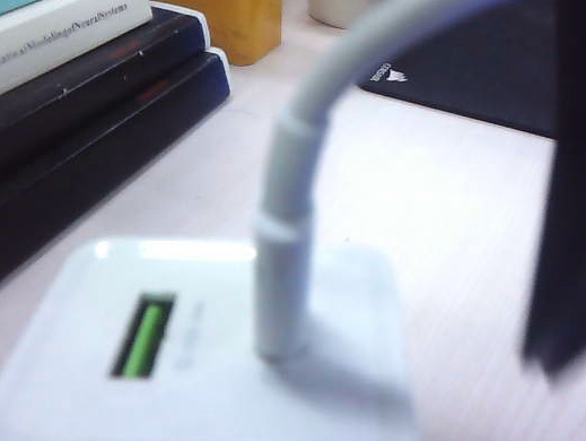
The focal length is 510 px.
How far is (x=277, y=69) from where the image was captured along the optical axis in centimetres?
34.4

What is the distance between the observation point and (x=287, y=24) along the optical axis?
0.404 m

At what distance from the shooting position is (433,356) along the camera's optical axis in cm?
18.1

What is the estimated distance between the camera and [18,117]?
0.198 meters

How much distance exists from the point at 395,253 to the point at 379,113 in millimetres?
118

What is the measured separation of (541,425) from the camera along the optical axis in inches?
6.44

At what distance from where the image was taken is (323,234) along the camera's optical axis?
224 millimetres

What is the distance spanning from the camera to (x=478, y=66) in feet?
1.158

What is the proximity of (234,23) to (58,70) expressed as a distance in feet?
0.455

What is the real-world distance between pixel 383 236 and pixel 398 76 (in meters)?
0.153

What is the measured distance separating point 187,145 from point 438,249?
0.138 metres

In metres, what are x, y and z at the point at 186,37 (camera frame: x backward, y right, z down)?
(-0.273, -0.057, -0.098)

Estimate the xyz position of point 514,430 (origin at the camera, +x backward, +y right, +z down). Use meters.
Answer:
(-0.162, 0.069, 0.065)

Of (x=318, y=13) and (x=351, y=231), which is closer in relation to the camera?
(x=351, y=231)

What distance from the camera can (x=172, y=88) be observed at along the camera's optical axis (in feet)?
0.857

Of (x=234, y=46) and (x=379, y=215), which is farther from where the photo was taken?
(x=234, y=46)

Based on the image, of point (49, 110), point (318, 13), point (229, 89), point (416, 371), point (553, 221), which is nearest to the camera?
point (553, 221)
